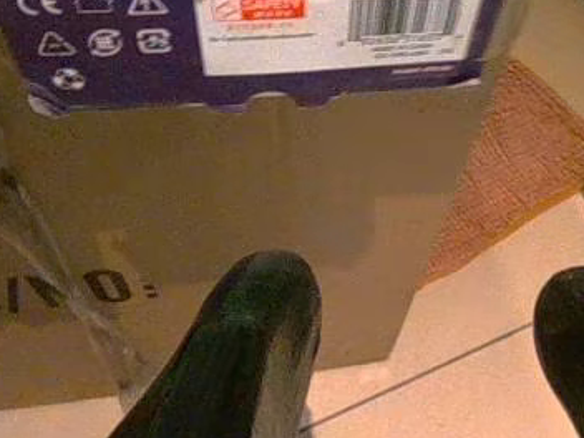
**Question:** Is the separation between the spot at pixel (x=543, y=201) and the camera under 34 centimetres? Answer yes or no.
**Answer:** No.

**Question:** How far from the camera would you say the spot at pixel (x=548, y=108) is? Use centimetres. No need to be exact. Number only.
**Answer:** 79

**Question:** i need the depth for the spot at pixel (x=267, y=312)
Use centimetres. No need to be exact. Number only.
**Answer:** 8

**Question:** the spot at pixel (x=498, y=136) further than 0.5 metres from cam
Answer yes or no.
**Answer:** Yes.

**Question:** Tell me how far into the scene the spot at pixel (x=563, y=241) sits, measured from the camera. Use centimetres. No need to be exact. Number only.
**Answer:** 72

